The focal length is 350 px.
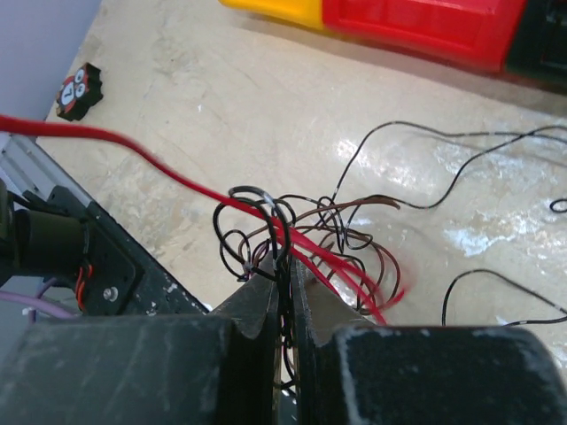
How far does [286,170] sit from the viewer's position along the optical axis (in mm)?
267

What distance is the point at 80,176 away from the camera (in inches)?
16.27

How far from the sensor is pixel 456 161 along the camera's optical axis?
0.207 meters

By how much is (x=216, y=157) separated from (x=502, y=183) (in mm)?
219

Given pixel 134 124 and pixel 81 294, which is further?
pixel 134 124

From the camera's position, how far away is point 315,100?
0.266 meters

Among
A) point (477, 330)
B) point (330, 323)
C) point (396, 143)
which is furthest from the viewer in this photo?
point (396, 143)

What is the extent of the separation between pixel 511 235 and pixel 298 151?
0.151 metres

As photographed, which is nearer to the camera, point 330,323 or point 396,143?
point 330,323

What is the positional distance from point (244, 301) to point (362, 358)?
62 mm

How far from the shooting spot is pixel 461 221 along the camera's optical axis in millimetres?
200

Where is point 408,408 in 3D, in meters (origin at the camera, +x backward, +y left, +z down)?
(-0.028, -0.010, 0.016)

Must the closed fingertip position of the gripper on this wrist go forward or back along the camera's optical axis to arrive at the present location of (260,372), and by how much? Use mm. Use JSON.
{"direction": "back", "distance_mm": 99}

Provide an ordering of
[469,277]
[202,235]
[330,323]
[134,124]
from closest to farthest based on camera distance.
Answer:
[330,323] < [469,277] < [202,235] < [134,124]

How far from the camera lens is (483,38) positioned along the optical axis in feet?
0.576

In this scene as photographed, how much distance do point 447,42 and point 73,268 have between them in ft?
1.214

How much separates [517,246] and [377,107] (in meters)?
0.123

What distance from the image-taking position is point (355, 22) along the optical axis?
222 millimetres

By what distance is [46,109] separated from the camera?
533 mm

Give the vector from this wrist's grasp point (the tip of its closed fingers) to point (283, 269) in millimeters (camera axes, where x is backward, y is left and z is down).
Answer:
(29, 1, 0)

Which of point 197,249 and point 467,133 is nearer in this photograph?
point 467,133

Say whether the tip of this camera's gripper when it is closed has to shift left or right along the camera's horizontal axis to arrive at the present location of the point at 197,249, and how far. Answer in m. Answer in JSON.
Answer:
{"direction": "left", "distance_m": 0.078}

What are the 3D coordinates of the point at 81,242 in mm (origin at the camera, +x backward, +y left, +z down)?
(-344, 208, 24)

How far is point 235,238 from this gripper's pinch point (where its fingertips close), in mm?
138

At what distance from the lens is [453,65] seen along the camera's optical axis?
219mm

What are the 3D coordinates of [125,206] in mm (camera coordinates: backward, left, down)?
(-359, 171, -11)

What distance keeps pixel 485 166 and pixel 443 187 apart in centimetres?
2.5
